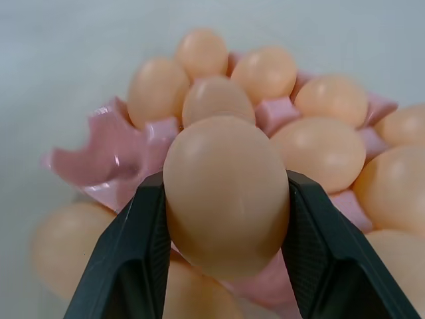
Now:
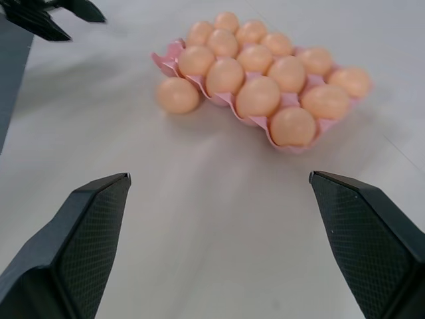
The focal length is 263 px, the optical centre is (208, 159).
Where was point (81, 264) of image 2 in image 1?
on the gripper
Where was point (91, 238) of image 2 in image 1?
on the gripper
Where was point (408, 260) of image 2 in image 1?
on the gripper
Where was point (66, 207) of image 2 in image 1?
on the gripper
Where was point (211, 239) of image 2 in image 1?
out of view
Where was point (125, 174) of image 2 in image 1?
on the gripper
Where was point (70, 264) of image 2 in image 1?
on the gripper
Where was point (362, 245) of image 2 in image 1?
on the gripper
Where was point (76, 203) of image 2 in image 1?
on the gripper
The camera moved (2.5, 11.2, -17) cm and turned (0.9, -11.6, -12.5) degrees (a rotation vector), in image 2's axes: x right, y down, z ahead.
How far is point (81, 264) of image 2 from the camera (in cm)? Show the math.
Same point in image 1: it moves with the camera, so can't triangulate
Estimated depth ≈ 6.3 cm
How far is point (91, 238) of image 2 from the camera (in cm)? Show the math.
Same point in image 1: it moves with the camera, so can't triangulate
Estimated depth ≈ 6.8 cm
